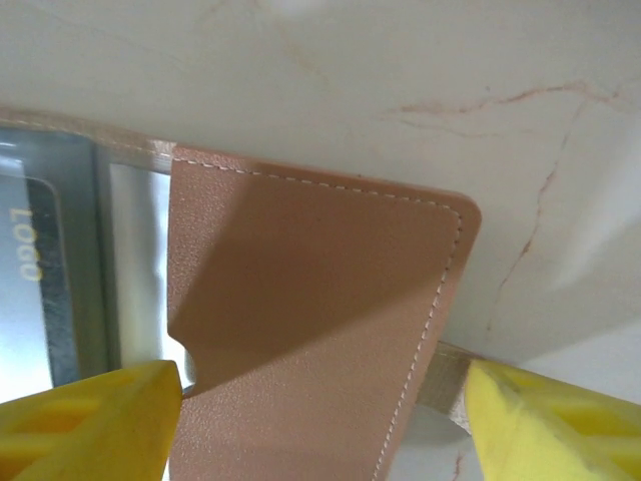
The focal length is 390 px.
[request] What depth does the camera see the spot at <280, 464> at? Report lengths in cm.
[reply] In this image, the depth of the spot at <280, 464> is roughly 10 cm.
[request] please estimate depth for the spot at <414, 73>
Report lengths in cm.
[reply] From where the picture was taken, the spot at <414, 73> is about 8 cm away.
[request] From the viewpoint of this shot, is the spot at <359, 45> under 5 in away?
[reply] Yep.
